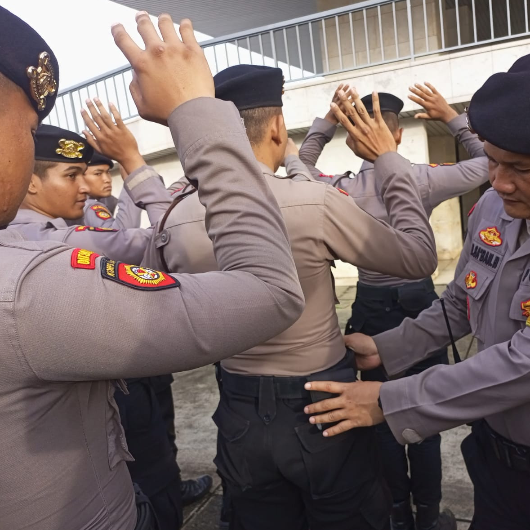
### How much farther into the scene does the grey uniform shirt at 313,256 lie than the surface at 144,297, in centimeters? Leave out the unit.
61

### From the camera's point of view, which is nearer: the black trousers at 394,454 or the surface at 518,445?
surface at 518,445

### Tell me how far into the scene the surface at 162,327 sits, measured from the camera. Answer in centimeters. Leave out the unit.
95

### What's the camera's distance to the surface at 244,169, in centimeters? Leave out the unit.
104

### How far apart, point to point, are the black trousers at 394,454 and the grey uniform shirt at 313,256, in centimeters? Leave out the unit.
118

